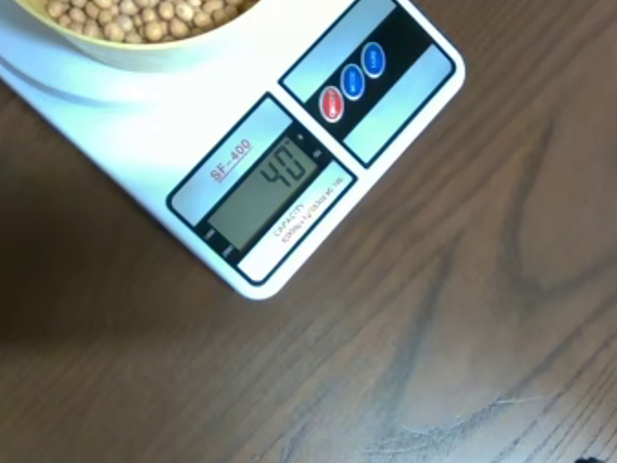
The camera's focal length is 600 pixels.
### Starting at the middle of the photo, does the path to the bowl at (163, 57) head away from or towards the left border?
Towards.

### If the camera pans left, does the bowl at (163, 57) leave the frame earlier or later than whatever is at the centre right now?
Later.

